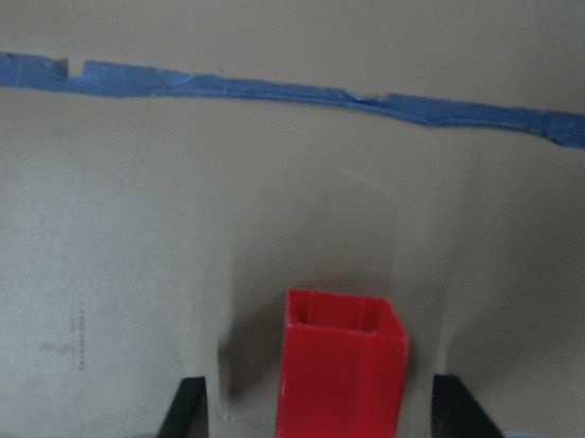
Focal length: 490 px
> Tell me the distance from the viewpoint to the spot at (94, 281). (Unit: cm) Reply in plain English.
The camera is separated from the spot at (94, 281) by 15.4 centimetres.
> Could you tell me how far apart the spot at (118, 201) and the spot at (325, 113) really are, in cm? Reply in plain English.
The distance separating the spot at (118, 201) and the spot at (325, 113) is roughly 6.9 centimetres.
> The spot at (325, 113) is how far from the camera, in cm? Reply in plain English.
The spot at (325, 113) sits 14.6 centimetres from the camera.
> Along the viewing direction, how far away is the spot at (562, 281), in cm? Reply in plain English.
Along the camera's viewing axis, the spot at (562, 281) is 15.4 centimetres out.
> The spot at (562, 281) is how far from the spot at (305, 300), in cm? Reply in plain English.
Taking depth into account, the spot at (305, 300) and the spot at (562, 281) are 8.0 centimetres apart.
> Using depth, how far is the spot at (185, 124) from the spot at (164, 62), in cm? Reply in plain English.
The spot at (185, 124) and the spot at (164, 62) are 1.9 centimetres apart.
